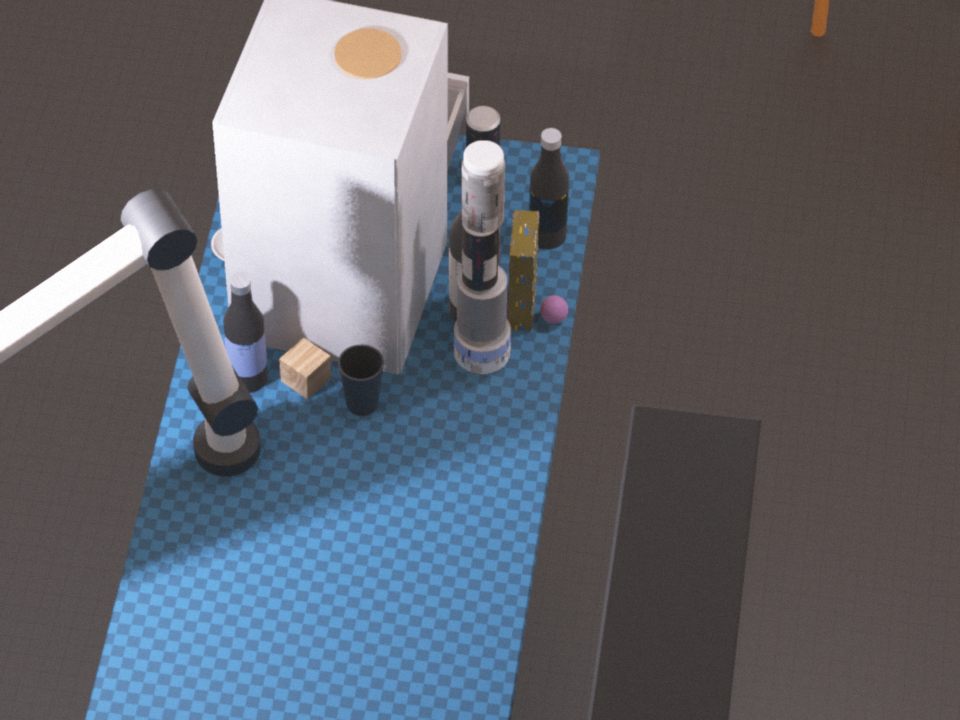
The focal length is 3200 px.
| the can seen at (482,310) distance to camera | 15.5 feet |
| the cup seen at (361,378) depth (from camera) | 15.7 feet |
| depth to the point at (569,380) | 18.9 feet |
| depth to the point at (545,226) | 16.2 feet |
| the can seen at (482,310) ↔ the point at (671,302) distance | 4.0 feet |
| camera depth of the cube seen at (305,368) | 15.7 feet |
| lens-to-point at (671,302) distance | 19.3 feet |
